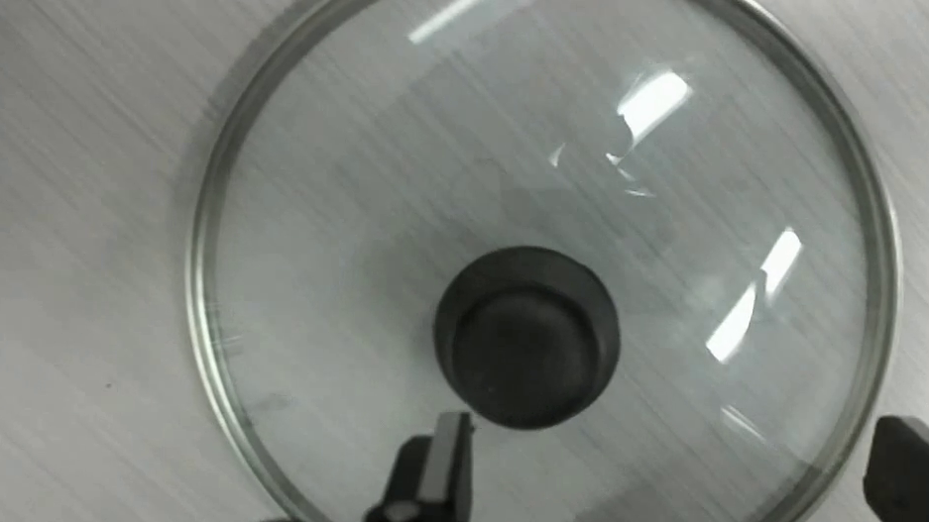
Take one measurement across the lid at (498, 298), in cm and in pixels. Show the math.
Real size ≈ 25.5 cm
Opposite edges: (191, 298), (896, 298)
Size in the image = 896 - 191 = 705 px
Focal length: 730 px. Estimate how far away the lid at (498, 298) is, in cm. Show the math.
Depth = focal length * real size / size in the image = 730 * 25.5 / 705 = 26.4 cm
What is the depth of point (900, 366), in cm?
26.2
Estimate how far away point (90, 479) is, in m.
0.299
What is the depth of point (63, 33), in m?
0.248
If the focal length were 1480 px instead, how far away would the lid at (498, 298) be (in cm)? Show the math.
Depth = focal length * real size / size in the image = 1480 * 25.5 / 705 = 53.5 cm
